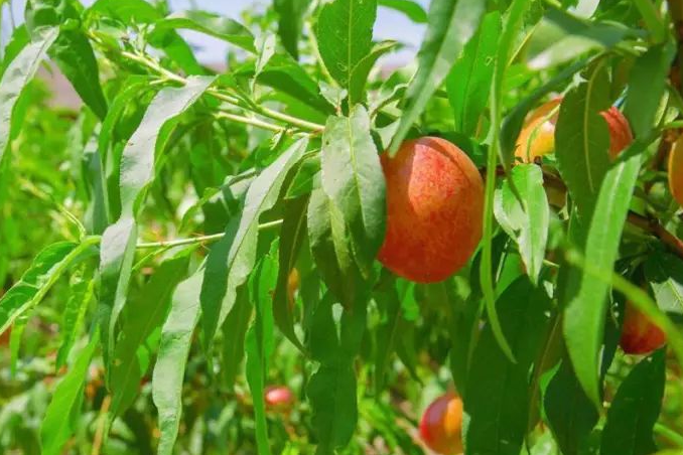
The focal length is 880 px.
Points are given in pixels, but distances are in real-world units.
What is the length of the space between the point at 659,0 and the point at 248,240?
326 mm

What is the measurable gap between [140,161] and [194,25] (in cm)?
20

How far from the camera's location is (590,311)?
43cm

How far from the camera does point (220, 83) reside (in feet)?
2.32

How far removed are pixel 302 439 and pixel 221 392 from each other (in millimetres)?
170

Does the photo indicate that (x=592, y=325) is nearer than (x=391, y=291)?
Yes

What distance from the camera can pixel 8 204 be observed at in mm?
1491

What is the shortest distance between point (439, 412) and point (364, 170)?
2.46 ft

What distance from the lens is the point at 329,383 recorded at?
696 mm

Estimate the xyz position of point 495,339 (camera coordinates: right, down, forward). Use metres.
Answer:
(0.11, 0.08, 0.65)

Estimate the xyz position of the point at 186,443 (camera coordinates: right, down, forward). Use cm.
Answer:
(-32, 45, 183)

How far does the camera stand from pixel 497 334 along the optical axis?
1.56 ft

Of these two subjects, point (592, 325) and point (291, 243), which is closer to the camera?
point (592, 325)

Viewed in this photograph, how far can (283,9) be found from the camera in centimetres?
98

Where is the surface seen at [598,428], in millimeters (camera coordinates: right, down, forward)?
(297, 232, 1027)

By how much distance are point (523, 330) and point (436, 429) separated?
0.61 metres

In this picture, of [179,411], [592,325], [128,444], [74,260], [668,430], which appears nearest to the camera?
[592,325]

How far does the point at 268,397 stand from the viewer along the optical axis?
1460 millimetres

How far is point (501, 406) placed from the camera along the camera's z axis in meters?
0.64

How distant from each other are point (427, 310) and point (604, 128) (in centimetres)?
69

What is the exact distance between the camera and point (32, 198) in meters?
1.64

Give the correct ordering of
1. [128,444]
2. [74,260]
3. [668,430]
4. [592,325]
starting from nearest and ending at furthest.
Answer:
[592,325] < [74,260] < [668,430] < [128,444]

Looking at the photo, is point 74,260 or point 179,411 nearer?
point 179,411
